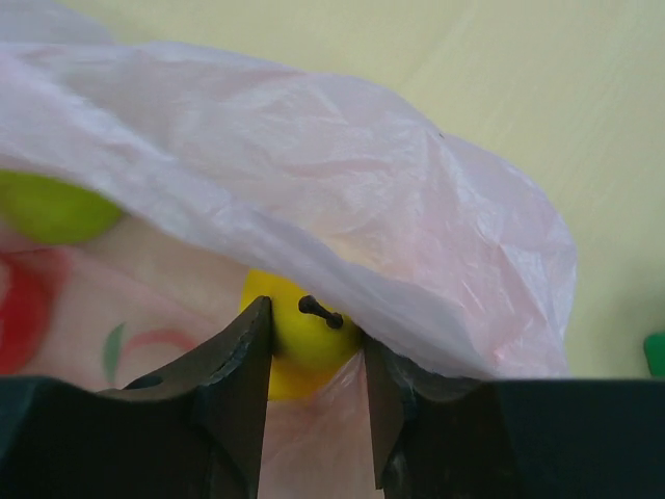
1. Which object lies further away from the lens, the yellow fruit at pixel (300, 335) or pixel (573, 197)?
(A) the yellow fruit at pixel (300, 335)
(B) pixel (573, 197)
B
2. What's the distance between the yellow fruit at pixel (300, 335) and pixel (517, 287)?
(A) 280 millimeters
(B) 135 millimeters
B
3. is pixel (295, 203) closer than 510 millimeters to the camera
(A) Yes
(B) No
A
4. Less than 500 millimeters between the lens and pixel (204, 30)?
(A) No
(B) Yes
B
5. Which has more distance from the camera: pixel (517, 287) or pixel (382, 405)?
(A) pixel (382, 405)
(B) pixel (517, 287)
B
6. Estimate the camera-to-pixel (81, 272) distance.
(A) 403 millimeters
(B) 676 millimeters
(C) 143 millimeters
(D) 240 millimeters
D
